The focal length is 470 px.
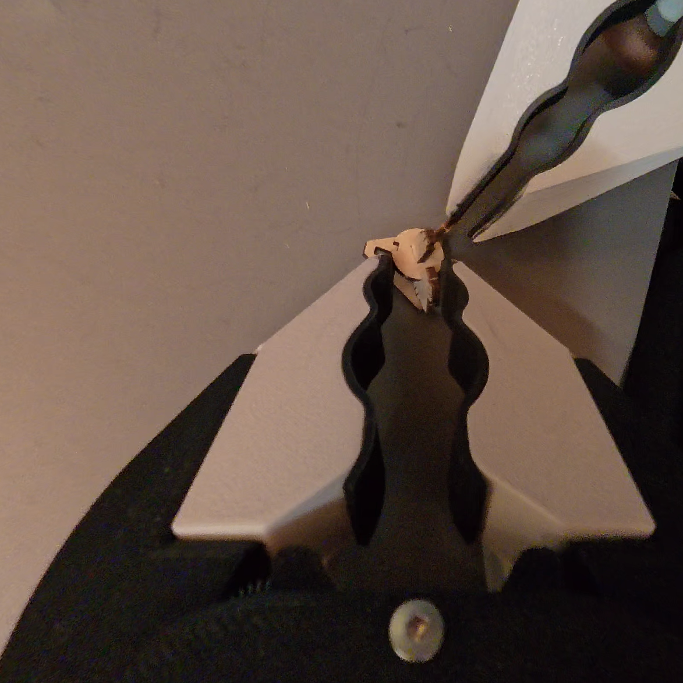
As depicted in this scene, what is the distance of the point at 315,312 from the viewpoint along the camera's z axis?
0.364ft

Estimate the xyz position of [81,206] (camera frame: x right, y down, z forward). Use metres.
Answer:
(-0.068, -0.037, 0.140)

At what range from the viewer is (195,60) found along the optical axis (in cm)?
15.6

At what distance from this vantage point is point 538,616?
0.050 metres

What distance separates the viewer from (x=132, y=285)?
0.139m

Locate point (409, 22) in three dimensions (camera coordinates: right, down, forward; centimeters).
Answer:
(2.9, -13.0, 18.0)

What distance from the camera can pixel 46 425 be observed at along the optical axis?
0.423 feet

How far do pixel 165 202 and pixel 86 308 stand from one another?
0.118ft

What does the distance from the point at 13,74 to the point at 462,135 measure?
0.461ft

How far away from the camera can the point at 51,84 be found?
0.144 m

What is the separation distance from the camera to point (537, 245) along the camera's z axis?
17.5 cm

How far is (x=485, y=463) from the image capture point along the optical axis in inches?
2.80

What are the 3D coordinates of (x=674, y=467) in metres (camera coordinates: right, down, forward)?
(0.052, 0.020, 0.065)

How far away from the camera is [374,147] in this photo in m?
0.165
